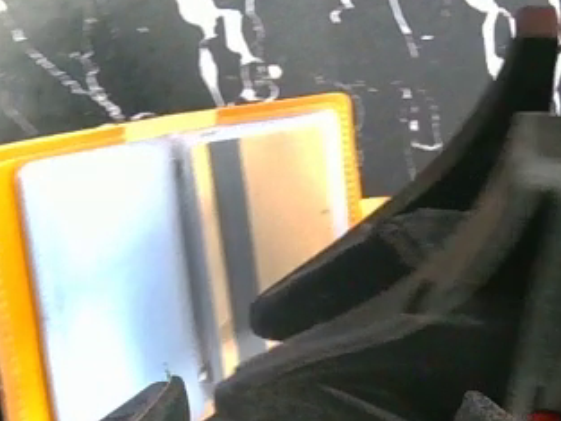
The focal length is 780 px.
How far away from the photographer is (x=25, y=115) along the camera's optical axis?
230mm

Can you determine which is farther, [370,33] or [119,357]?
[370,33]

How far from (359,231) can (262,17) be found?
0.099 metres

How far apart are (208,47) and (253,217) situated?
57mm

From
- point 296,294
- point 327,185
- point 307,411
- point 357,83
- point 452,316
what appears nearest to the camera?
point 452,316

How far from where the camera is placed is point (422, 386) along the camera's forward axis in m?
0.169

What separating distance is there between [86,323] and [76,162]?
0.045 meters

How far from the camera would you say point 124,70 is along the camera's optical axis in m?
0.247

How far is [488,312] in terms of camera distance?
0.150 m

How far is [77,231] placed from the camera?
0.715 ft

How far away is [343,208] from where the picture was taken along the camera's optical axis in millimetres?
288

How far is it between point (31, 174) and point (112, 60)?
5.4cm

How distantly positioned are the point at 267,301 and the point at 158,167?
0.169 feet

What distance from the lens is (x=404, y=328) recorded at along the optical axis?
0.529 ft

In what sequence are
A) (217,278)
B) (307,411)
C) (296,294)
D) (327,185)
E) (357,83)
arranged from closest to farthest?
(307,411), (296,294), (217,278), (327,185), (357,83)

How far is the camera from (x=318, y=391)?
0.188m

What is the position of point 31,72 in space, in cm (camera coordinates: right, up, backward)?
(-7.0, 3.8, -23.0)

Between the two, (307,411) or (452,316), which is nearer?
(452,316)

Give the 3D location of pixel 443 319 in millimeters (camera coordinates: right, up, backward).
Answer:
(33, -22, -154)

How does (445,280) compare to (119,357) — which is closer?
(445,280)

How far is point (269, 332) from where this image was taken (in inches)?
9.29

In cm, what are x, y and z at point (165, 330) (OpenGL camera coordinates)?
(-3.5, -3.8, -24.2)

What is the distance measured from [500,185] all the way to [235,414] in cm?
9.9
